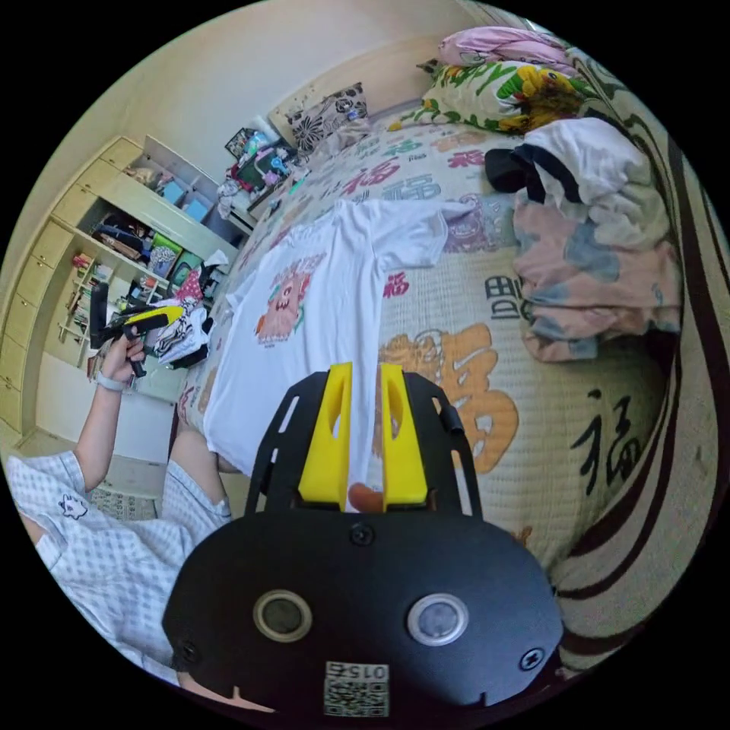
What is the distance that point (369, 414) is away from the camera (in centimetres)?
25.0

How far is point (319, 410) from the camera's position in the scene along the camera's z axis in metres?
0.087

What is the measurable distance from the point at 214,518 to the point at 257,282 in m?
0.623

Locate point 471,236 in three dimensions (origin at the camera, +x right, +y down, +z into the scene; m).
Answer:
(0.151, -0.193, 0.250)

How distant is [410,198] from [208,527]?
2.488ft

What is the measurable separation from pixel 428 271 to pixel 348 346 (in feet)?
0.496

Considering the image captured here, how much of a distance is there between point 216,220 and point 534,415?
312.8cm

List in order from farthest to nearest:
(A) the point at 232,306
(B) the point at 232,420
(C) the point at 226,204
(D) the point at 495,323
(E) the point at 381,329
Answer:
(C) the point at 226,204
(A) the point at 232,306
(B) the point at 232,420
(E) the point at 381,329
(D) the point at 495,323

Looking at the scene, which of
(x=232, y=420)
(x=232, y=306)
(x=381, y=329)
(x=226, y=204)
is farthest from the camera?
(x=226, y=204)

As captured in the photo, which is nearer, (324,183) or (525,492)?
(525,492)

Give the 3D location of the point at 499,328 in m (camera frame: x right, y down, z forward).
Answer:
(0.146, -0.046, 0.203)

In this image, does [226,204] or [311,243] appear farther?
[226,204]

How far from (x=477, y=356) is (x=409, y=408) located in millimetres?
158

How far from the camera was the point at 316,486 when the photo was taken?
0.199 ft

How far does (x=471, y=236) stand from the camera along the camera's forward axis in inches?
9.82

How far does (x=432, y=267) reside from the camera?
26.6 cm

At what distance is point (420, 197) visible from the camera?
0.321 meters

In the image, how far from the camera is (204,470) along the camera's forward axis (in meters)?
0.417

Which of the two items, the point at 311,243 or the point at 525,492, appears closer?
the point at 525,492

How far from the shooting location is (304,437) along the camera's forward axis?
76mm

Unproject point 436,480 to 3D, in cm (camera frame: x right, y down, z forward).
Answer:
(2.3, 3.5, 6.2)

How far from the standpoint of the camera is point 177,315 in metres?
0.553

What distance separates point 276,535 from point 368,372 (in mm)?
228
